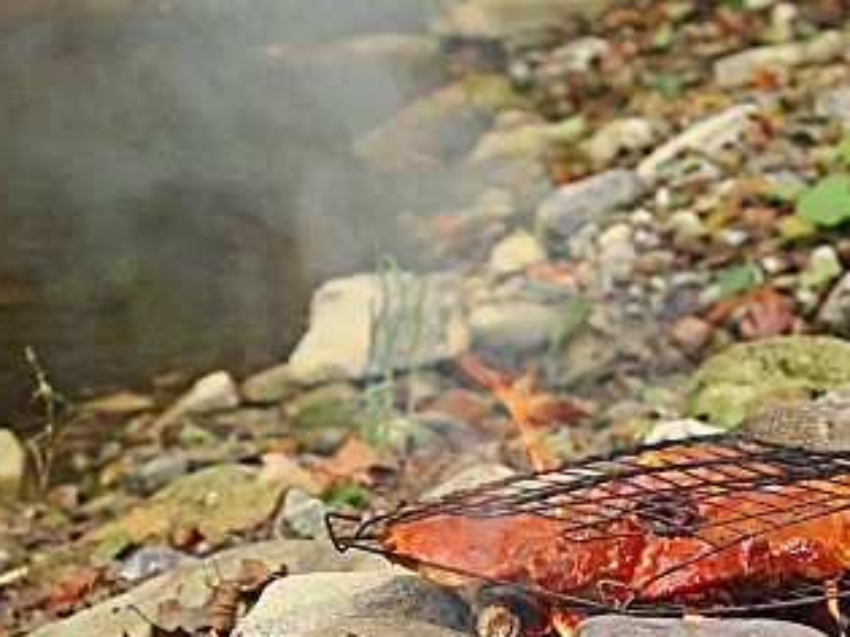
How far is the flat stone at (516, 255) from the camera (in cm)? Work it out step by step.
Endpoints: (486, 269), (540, 242)
Real span ≈ 23.1 cm
Span in pixels = √((540 - 486)² + (269 - 242)²) = 60 px
Focal length ≈ 2190 px
Distance = focal length × real span / span in pixels = 2190 × 23.1 / 60 = 843.1 cm
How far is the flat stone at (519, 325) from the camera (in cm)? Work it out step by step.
Endpoints: (466, 322), (558, 322)
Real span ≈ 31.7 cm
Span in pixels = 558 - 466 = 92 px
Distance = focal length × real span / span in pixels = 2190 × 31.7 / 92 = 754.6 cm
